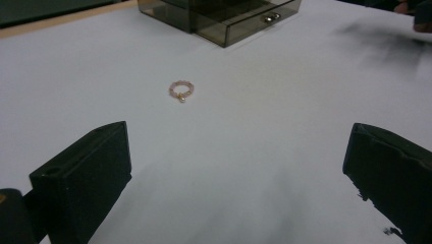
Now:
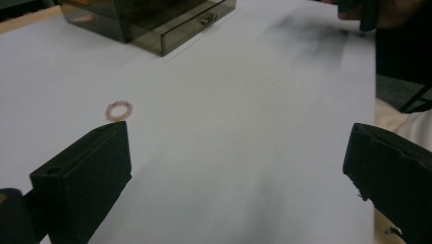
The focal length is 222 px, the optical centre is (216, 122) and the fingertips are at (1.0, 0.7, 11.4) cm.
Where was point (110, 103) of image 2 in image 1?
[174, 81]
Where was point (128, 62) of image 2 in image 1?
[192, 50]
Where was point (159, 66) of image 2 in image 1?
[219, 57]
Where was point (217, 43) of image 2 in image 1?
[278, 41]
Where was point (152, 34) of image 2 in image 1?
[216, 26]
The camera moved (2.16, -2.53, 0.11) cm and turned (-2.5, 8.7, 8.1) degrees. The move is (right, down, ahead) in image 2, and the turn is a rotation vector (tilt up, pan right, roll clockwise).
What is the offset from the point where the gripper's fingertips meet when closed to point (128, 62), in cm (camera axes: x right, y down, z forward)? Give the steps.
In image 1: (192, 50)
Lens distortion: small
Without the rotation = (192, 50) rotated by (2.5, -8.7, -8.1) degrees = (145, 43)
Shift in y = 43 - 62 = -19 px
Pixels from centre = 43 - 122 = -79 px
Depth = (focal length × move down - pixels from centre × move ahead) / shift = (222 × (-2.53) - (-79) × 0.11) / (-19) = (-561.66 - (-8.69)) / (-19) = -552.97 / (-19) = 29.1 cm
Right of the camera = (x - centre x) × depth / focal length = (128 - 216) × 29.1 / 222 = -11.5 cm
Down from the camera = (y - centre y) × depth / focal length = (62 - 122) × 29.1 / 222 = -7.9 cm
Offset = (right, down, depth) - fingertips = (-11.5, -7.9, 29.1) - (1.0, 0.7, 11.4) = (-12.5, -8.6, 17.7) cm
Between the fingers? no
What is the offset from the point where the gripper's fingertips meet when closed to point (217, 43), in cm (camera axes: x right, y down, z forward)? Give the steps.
In image 1: (278, 41)
Lens distortion: small
Without the rotation = (278, 41) rotated by (2.5, -8.7, -8.1) degrees = (231, 27)
Shift in y = 27 - 43 = -16 px
Pixels from centre = 27 - 122 = -95 px
Depth = (focal length × move down - pixels from centre × move ahead) / shift = (222 × (-2.53) - (-95) × 0.11) / (-16) = (-561.66 - (-10.45)) / (-16) = -551.21 / (-16) = 34.5 cm
Right of the camera = (x - centre x) × depth / focal length = (217 - 216) × 34.5 / 222 = 0.2 cm
Down from the camera = (y - centre y) × depth / focal length = (43 - 122) × 34.5 / 222 = -12.3 cm
Offset = (right, down, depth) - fingertips = (0.2, -12.3, 34.5) - (1.0, 0.7, 11.4) = (-0.8, -13.0, 23.1) cm
Between the fingers? no
